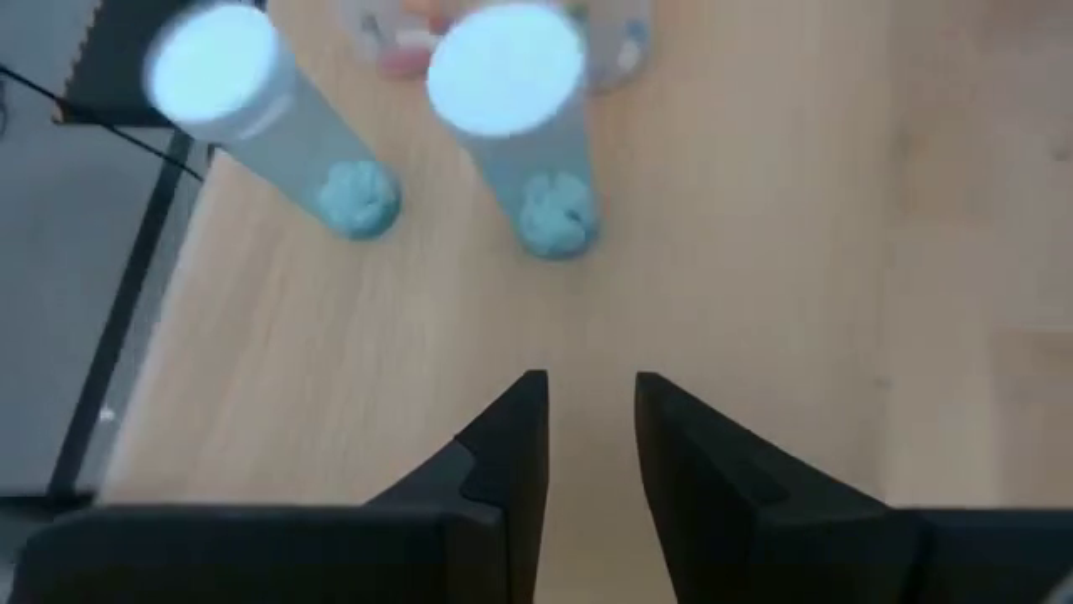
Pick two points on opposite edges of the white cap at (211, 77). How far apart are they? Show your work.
True span ≈ 2.4 cm
Opposite edges: (163, 113), (276, 32)
Apparent span = √((276 - 163)² + (113 - 32)²) = 139 px
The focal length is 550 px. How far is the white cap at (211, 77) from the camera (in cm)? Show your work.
Distance = focal length · true span / apparent span = 550 · 2.4 / 139 = 9.5 cm
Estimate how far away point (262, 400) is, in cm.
13.9
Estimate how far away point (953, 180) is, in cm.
21.9
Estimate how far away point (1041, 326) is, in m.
0.23
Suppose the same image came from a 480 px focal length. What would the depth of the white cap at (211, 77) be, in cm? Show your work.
Distance = focal length · true span / apparent span = 480 · 2.4 / 139 = 8.3 cm
